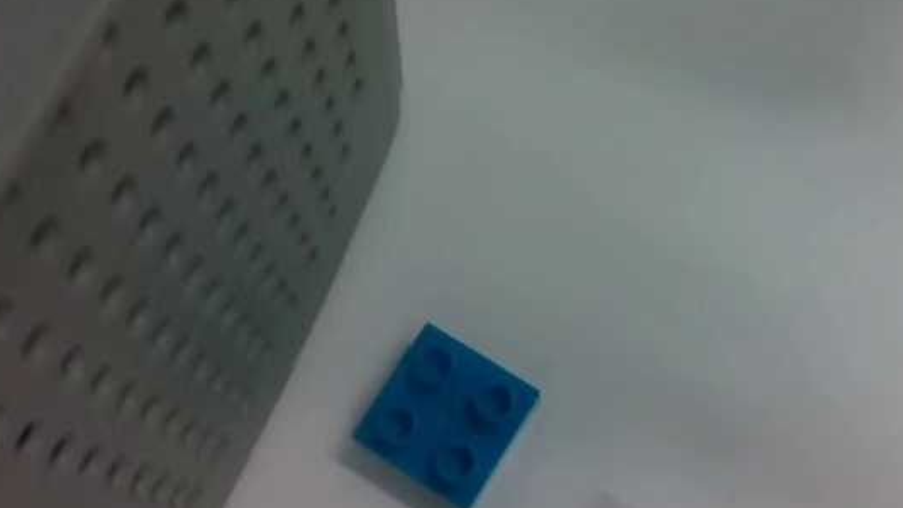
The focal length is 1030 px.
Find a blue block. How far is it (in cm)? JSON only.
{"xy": [446, 419], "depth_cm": 23.0}
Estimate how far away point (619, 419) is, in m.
0.240
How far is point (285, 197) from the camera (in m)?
0.186
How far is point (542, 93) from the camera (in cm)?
26.7
